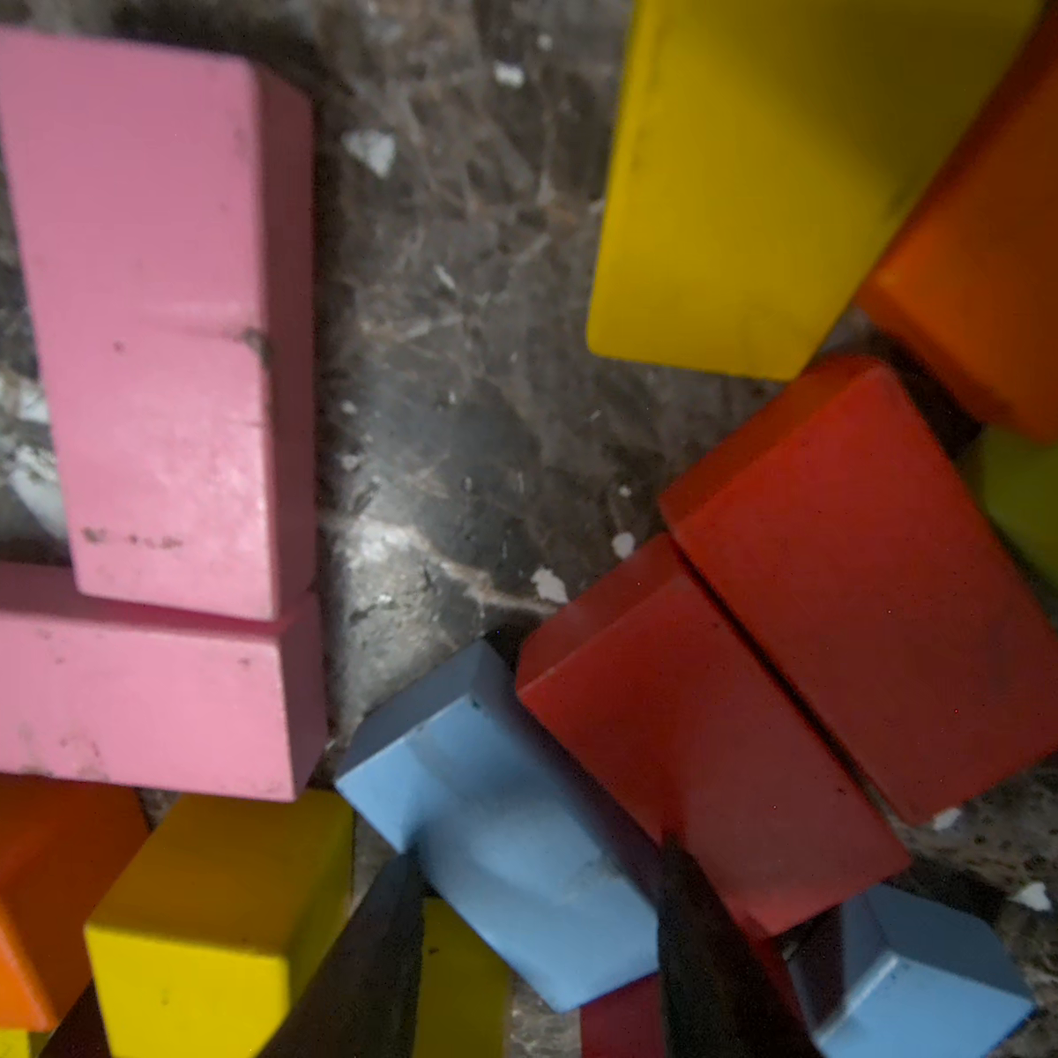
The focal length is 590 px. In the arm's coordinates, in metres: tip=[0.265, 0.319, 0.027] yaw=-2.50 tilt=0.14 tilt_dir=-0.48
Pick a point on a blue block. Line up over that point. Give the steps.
Blue block: at (497, 807)
Where the gripper would land: (533, 877)
Offset right in the image ≈ -0.006 m
Offset up in the image ≈ 0.013 m
Image right, in the arm's axes = (cos(yaw), sin(yaw)) = (cos(-2.50), sin(-2.50)) = (-0.801, -0.598)
Image up, in the arm's axes = (-sin(yaw), cos(yaw)) = (0.598, -0.801)
Move = offset right * image right + offset up * image up = -0.006 * (-0.801, -0.598) + 0.013 * (0.598, -0.801) = (0.013, -0.007) m
Goal = tip + move = (0.265, 0.319) + (0.013, -0.007) = (0.278, 0.312) m
Length of the move = sqrt(0.013^2 + (-0.007)^2) = 0.015 m
Lined up already (within 0.02 m)? 0.015 < 0.02, so yes
